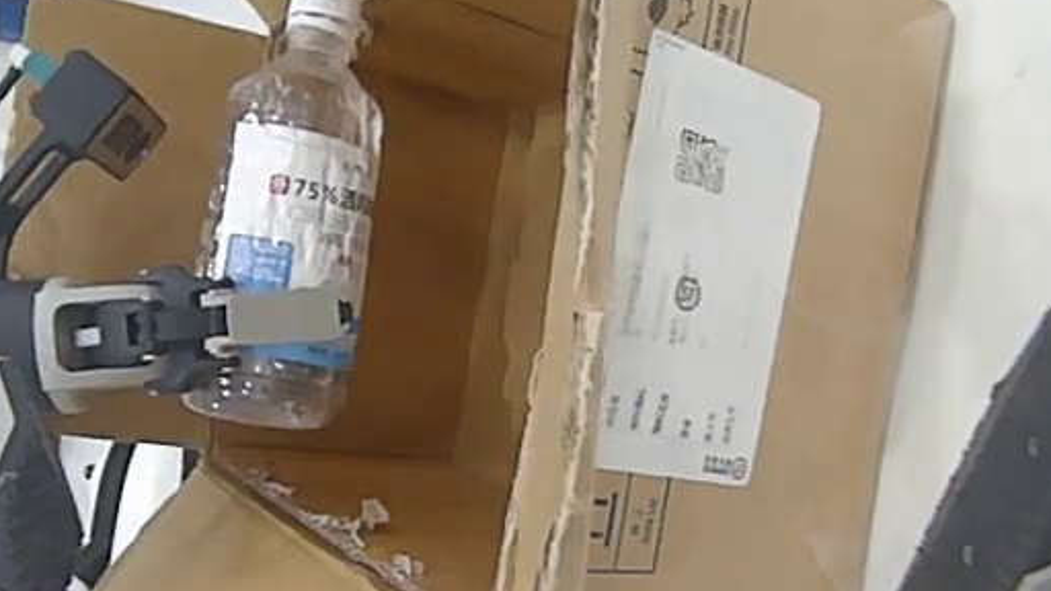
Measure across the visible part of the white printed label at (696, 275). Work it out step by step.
Physical size ≈ 12.8 cm
Opposite edges: (659, 475), (737, 63)
Apparent size = sqrt((737 - 659)^2 + (475 - 63)^2) = 419 px
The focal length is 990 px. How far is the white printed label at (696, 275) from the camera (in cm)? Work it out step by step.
Depth = focal length * physical size / apparent size = 990 * 12.8 / 419 = 30.2 cm
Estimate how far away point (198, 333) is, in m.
0.368
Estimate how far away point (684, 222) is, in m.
0.294
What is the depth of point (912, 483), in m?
0.350
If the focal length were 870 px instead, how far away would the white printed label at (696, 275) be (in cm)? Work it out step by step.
Depth = focal length * physical size / apparent size = 870 * 12.8 / 419 = 26.6 cm
